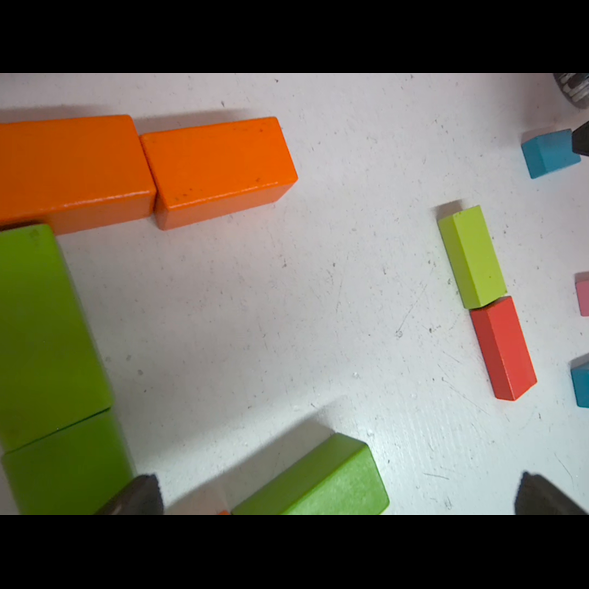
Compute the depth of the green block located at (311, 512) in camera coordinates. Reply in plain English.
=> The picture puts the green block located at (311, 512) at a depth of 14.8 centimeters.
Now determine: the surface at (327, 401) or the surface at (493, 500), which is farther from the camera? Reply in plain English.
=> Of the surface at (327, 401) and the surface at (493, 500), the one with the larger depth is the surface at (493, 500).
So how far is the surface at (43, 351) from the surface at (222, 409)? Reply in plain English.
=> The surface at (222, 409) lies at a distance from the surface at (43, 351) of about 7.1 centimeters.
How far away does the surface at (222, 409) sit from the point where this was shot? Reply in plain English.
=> The surface at (222, 409) lies at roughly 16.7 centimeters from the camera.
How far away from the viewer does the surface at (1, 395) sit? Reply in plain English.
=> The depth of the surface at (1, 395) is 11.7 centimeters.
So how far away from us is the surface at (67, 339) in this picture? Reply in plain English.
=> The camera's distance to the surface at (67, 339) comes out to 12.4 centimeters.
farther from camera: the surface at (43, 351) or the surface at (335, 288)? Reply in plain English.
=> Of the surface at (43, 351) and the surface at (335, 288), the one with the larger depth is the surface at (335, 288).
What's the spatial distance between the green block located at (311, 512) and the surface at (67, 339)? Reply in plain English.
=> The real-world distance between the green block located at (311, 512) and the surface at (67, 339) is approximately 10.6 centimeters.
